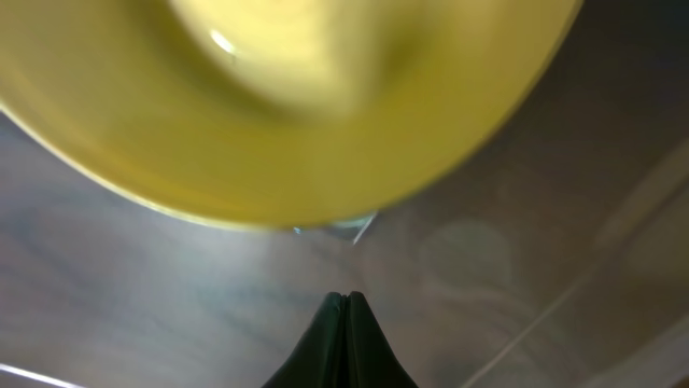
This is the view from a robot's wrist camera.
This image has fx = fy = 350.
Input: Report the depth value at the spot at pixel (x=535, y=218). Give it in centimetres.
Output: 15.9 centimetres.
Input: The spot at pixel (x=29, y=300) — depth, in centimetres?
Output: 17.6 centimetres.
Input: From this vantage point, how far off is the spot at pixel (x=186, y=337), in centimetres?
Output: 19.0 centimetres.
Input: Which is farther out, the spot at pixel (x=140, y=240) or the spot at pixel (x=568, y=75)?
Output: The spot at pixel (x=140, y=240).
Input: Distance of the spot at pixel (x=275, y=248) from the lens, in centimetres?
Output: 16.4 centimetres.
Input: Tell me the distance from the viewpoint to the spot at pixel (x=570, y=188). Give it in centimetres.
Output: 15.2 centimetres.
